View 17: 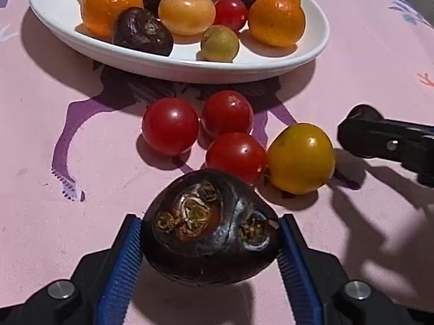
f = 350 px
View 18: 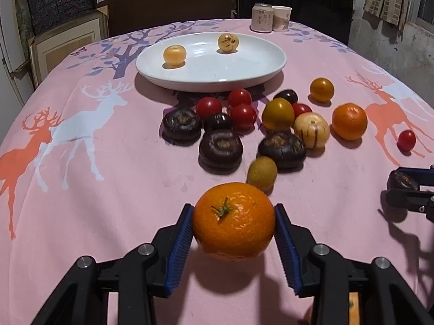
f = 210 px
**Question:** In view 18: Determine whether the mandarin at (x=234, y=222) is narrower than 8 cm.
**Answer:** Yes.

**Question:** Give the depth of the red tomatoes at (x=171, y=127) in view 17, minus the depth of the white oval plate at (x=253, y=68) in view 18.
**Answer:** -17 cm.

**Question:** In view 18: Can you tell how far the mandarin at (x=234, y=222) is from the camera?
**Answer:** 10 cm.

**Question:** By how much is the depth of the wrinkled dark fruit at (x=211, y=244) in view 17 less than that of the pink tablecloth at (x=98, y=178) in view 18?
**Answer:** 7 cm.

